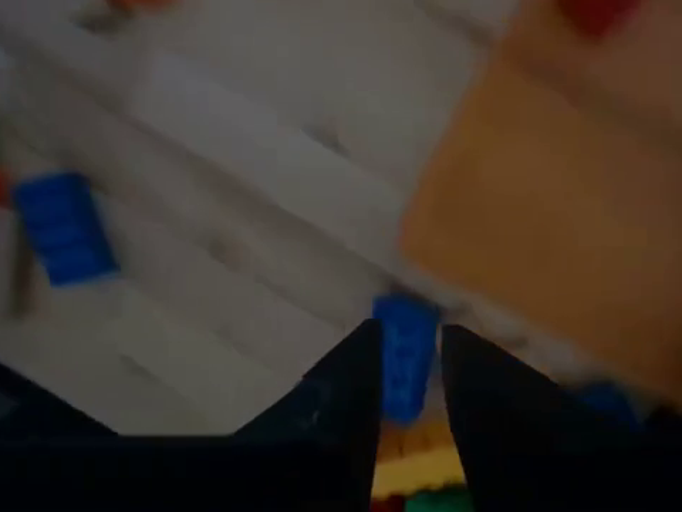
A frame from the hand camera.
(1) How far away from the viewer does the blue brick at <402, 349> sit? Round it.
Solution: About 0.25 m.
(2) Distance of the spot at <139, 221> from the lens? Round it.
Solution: About 0.30 m.
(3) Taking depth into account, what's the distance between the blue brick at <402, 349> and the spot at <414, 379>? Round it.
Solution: About 0.02 m.
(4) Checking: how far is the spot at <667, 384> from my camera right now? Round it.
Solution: About 0.24 m.
